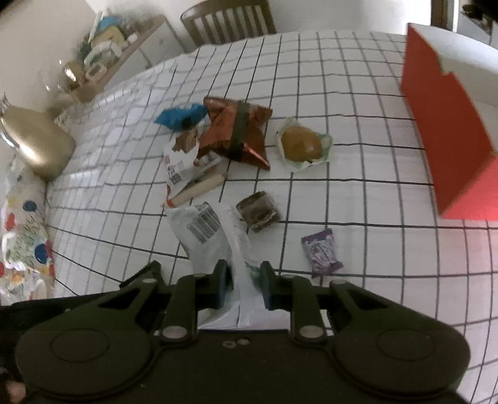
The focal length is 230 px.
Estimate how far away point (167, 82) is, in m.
0.418
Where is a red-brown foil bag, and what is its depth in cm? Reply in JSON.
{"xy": [236, 130], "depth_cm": 22.9}
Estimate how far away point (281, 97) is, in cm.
29.2
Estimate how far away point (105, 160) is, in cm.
37.6
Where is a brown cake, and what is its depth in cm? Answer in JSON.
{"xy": [258, 210], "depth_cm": 20.7}
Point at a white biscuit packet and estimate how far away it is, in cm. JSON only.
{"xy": [183, 155], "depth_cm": 26.3}
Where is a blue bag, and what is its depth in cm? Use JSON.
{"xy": [181, 116], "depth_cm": 29.7}
